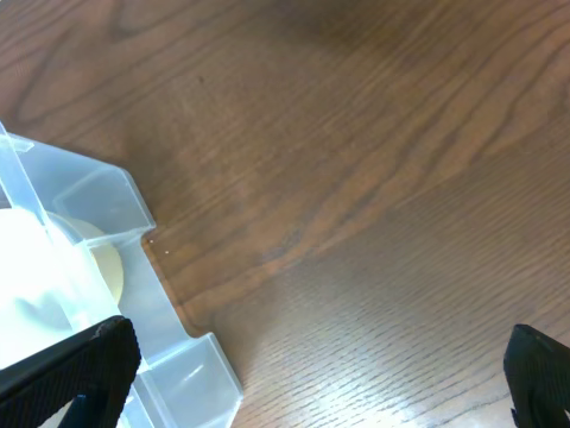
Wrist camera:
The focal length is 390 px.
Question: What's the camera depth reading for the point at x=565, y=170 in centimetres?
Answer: 26.6 centimeters.

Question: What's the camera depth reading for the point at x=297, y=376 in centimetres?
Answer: 32.0 centimeters.

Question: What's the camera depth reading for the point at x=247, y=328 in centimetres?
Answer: 33.0 centimeters.

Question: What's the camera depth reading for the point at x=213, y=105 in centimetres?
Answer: 33.2 centimeters.

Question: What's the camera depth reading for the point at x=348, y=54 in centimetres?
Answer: 30.3 centimeters.

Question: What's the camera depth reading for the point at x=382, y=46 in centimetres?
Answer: 29.6 centimeters.

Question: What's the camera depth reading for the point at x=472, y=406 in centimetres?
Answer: 28.7 centimeters.

